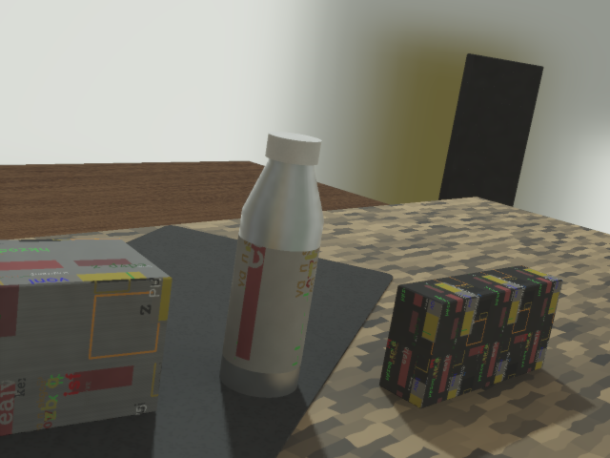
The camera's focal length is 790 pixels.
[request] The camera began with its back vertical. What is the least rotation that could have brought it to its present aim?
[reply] Approx. 13 deg.
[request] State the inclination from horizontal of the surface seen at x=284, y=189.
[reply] Approx. 70 deg.
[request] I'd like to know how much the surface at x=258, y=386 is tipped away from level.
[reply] Approx. 90 deg.
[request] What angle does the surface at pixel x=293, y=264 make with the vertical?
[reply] Approx. 0 deg.
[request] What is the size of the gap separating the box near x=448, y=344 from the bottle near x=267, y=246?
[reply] Approx. 54 mm.
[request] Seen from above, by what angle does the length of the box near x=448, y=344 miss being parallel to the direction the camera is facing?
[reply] Approx. 45 deg.
